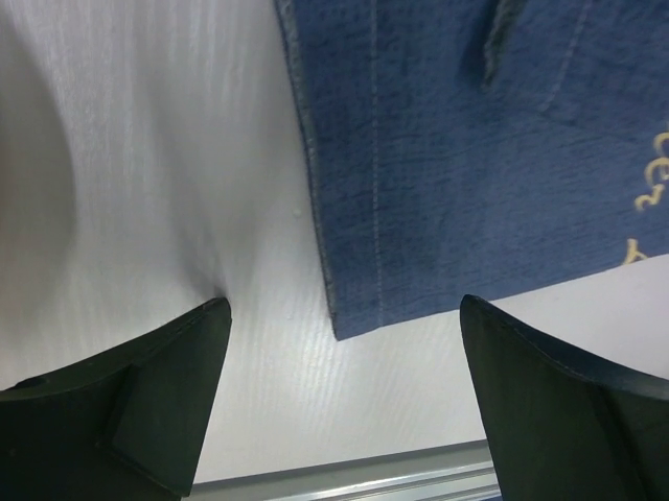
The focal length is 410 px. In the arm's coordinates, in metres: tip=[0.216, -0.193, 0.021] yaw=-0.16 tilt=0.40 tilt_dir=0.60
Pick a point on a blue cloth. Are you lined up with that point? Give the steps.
Blue cloth: pixel (486, 143)
Spot straight below the gripper: (338, 293)
Error right in the picture: about 0.050 m
Error up in the picture: about 0.054 m
Picture right, in the arm's axes = (cos(yaw), sin(yaw)) = (cos(-0.16), sin(-0.16)) = (0.987, -0.159)
Picture up, in the arm's axes = (-sin(yaw), cos(yaw)) = (0.159, 0.987)
Move = error right * picture right + error up * picture up = 0.050 * (0.987, -0.159) + 0.054 * (0.159, 0.987) = (0.058, 0.045) m
Goal = tip + move = (0.216, -0.193) + (0.058, 0.045) = (0.274, -0.148) m
Length of the move = sqrt(0.058^2 + 0.045^2) = 0.073 m
Lined up (within 0.02 m)? 0.073 >= 0.02, so no
